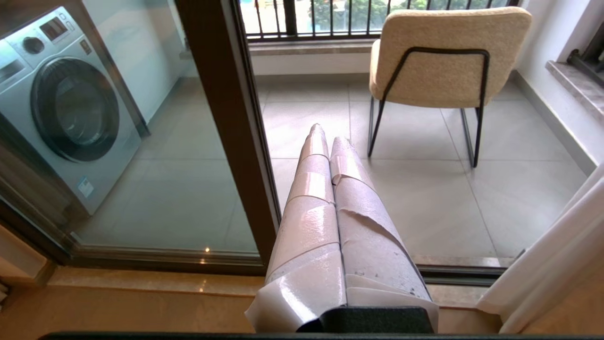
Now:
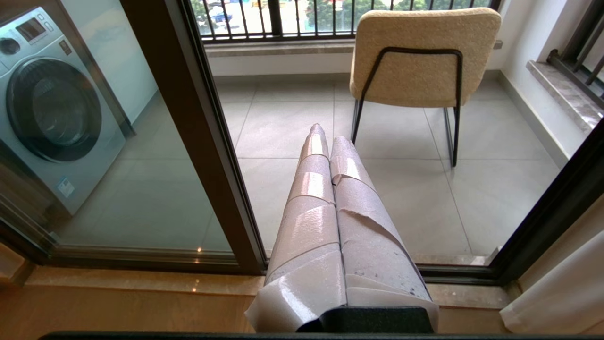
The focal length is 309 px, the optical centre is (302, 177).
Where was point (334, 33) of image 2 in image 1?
[349, 33]
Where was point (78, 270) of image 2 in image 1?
[100, 271]
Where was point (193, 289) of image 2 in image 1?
[217, 290]
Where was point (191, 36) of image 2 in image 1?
[239, 36]
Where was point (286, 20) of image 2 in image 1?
[300, 20]
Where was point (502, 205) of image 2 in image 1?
[525, 207]
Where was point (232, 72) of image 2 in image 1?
hidden
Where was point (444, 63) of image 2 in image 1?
[470, 63]
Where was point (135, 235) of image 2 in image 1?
[160, 236]
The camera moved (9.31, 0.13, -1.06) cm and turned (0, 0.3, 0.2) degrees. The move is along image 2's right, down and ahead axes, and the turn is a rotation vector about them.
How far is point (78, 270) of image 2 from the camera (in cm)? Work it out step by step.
Same point in image 1: (100, 271)
Lens distortion: small
With the camera's turn undone = (100, 271) rotated by (0, -0.3, -0.2) degrees = (98, 272)
Disparity in x = 98 − 78 = 20 px
Pixels from centre = 98 − 302 = -204 px
Depth = (focal length × move right − pixels from centre × move ahead) / disparity = (309 × 9.31 − (-204) × (-1.06)) / 20 = (2876.79 − 216.24) / 20 = 2660.55 / 20 = 133.0 cm
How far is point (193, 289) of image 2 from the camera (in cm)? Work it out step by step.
Same point in image 1: (217, 290)
Lens distortion: small
With the camera's turn undone = (217, 290) rotated by (0, -0.3, -0.2) degrees = (216, 290)
Disparity in x = 216 − 193 = 23 px
Pixels from centre = 216 − 302 = -86 px
Depth = (focal length × move right − pixels from centre × move ahead) / disparity = (309 × 9.31 − (-86) × (-1.06)) / 23 = (2876.79 − 91.16) / 23 = 2785.63 / 23 = 121.1 cm
